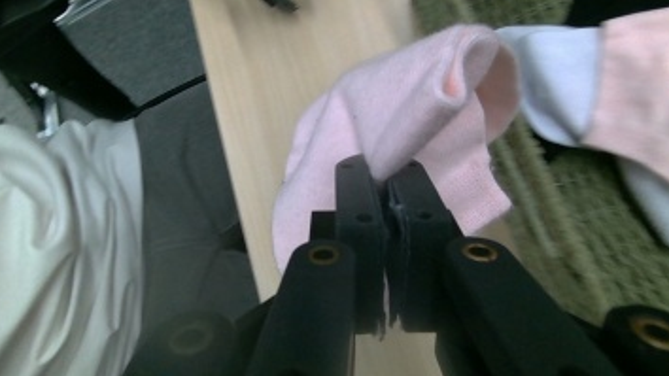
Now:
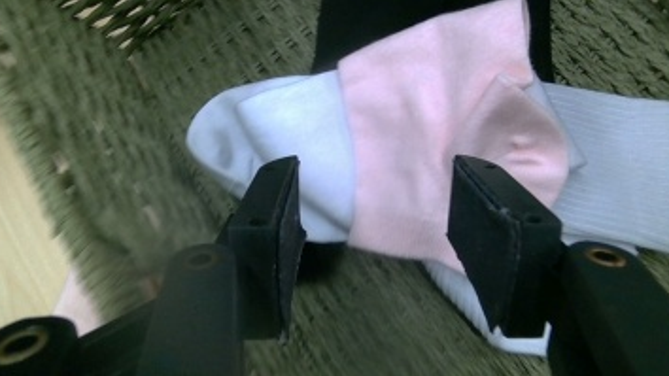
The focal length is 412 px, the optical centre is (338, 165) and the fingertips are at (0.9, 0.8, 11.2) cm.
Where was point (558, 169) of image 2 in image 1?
out of view
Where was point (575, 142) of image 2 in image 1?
out of view
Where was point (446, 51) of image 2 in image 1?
out of view
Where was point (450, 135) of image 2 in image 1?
out of view
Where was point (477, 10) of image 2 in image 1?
out of view
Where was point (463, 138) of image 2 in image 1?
out of view
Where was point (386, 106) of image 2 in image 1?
[637, 57]
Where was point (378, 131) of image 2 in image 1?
[626, 73]
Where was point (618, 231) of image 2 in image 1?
out of view
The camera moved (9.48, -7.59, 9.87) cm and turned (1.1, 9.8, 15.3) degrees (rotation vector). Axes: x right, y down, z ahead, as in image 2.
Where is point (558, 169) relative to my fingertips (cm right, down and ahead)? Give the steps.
Same point in image 1: out of view, so can't triangulate
Depth by eye ≈ 16.4 cm
Right of the camera = (x − centre x) × depth ÷ focal length = (558 − 338) × 16.4 ÷ 412 = 8.8 cm
Down from the camera = (y − centre y) × depth ÷ focal length = (169 − 165) × 16.4 ÷ 412 = 0.2 cm
Offset = (right, down, depth) − fingertips = (8.8, 0.2, 16.4) − (0.9, 0.8, 11.2) = (7.9, -0.6, 5.2) cm
Between the fingers? no
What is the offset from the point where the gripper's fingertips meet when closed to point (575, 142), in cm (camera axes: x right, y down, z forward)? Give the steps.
Same point in image 1: out of view, so can't triangulate
Depth by eye ≈ 19.0 cm
Right of the camera = (x − centre x) × depth ÷ focal length = (575 − 338) × 19.0 ÷ 412 = 10.9 cm
Down from the camera = (y − centre y) × depth ÷ focal length = (142 − 165) × 19.0 ÷ 412 = -1.1 cm
Offset = (right, down, depth) − fingertips = (10.9, -1.1, 19.0) − (0.9, 0.8, 11.2) = (10.0, -1.9, 7.8) cm
Between the fingers? no
